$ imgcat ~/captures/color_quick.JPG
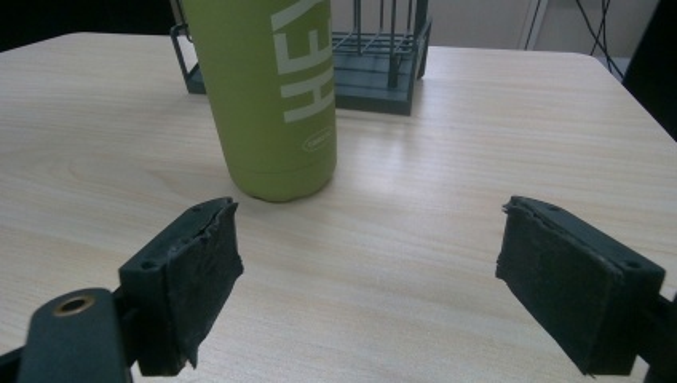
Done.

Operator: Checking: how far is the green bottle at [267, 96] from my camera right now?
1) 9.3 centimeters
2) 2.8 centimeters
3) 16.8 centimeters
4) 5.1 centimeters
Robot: 3) 16.8 centimeters
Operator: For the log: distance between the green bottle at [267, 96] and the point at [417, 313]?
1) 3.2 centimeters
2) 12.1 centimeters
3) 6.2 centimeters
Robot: 2) 12.1 centimeters
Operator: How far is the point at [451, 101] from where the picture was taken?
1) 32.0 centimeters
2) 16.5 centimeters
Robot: 1) 32.0 centimeters
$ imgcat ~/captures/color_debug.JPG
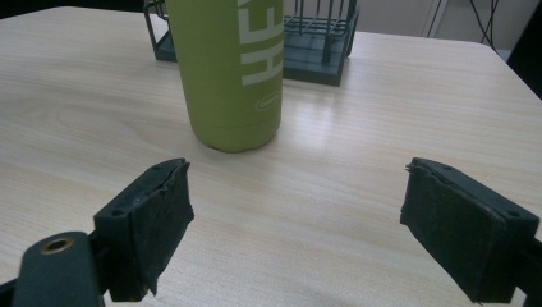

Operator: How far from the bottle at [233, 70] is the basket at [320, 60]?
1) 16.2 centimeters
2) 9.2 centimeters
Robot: 1) 16.2 centimeters
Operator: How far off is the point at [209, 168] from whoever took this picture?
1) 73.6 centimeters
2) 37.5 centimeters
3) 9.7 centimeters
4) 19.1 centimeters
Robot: 4) 19.1 centimeters
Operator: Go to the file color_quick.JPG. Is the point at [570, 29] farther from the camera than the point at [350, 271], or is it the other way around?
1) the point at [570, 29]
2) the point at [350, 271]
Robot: 1) the point at [570, 29]
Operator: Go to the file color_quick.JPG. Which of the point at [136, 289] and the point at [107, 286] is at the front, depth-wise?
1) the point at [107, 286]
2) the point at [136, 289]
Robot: 2) the point at [136, 289]
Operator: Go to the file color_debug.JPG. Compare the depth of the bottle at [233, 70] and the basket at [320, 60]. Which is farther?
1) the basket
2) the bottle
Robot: 1) the basket
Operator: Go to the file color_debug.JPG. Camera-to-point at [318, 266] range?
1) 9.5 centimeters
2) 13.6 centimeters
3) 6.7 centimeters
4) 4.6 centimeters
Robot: 2) 13.6 centimeters
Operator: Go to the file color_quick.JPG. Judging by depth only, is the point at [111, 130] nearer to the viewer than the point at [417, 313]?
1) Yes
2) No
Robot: 2) No
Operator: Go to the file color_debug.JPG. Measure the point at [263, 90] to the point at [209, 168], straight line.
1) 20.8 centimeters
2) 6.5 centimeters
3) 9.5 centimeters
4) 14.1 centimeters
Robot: 2) 6.5 centimeters
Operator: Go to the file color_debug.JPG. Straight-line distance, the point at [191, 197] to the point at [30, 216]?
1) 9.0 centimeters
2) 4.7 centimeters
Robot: 1) 9.0 centimeters
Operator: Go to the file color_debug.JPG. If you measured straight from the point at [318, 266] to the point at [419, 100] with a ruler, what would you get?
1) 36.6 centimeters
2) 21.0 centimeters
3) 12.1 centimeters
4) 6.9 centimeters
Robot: 2) 21.0 centimeters
